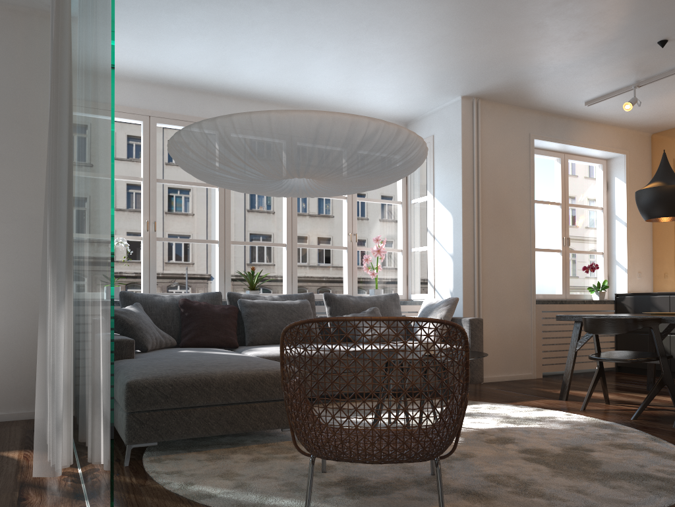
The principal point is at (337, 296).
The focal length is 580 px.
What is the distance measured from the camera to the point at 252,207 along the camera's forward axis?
55.8 meters

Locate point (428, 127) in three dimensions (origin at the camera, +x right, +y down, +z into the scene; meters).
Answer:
(0.96, -1.79, 6.15)

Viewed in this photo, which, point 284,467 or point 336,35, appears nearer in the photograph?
point 284,467

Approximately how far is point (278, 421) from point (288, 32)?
114 inches

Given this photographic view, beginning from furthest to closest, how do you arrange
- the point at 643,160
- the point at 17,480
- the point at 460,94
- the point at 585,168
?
the point at 585,168 → the point at 643,160 → the point at 460,94 → the point at 17,480

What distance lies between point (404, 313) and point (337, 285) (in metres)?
49.1

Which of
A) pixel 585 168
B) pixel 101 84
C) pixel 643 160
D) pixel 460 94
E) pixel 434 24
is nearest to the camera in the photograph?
pixel 101 84

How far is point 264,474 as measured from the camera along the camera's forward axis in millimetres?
2573

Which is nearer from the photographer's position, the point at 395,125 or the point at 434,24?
the point at 395,125

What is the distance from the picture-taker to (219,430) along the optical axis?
297cm

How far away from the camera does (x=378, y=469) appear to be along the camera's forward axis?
2660 millimetres

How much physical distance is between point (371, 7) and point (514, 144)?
2574 millimetres

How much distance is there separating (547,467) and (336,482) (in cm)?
100

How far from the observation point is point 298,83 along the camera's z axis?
532 centimetres

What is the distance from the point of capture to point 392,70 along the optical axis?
5050 millimetres

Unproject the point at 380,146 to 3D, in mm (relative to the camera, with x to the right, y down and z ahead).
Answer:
(212, -742, 2867)

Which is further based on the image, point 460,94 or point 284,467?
point 460,94

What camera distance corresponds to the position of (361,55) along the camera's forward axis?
4.74 meters

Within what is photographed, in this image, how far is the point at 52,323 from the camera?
2.42 meters

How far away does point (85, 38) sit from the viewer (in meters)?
2.44

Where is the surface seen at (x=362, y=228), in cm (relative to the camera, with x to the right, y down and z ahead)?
(241, -657, 5537)

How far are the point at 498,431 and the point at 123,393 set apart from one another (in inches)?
82.8

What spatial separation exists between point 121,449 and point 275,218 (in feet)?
175
